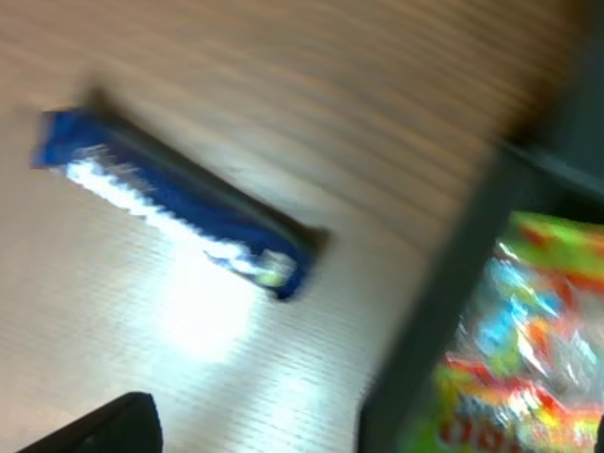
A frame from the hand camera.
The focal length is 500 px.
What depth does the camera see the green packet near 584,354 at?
Around 25.8 cm.
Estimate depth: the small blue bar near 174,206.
The small blue bar near 174,206 sits about 23.8 cm away.
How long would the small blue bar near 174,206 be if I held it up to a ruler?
I make the small blue bar near 174,206 about 14.1 cm.
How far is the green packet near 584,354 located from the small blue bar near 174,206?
The distance is about 22.0 cm.
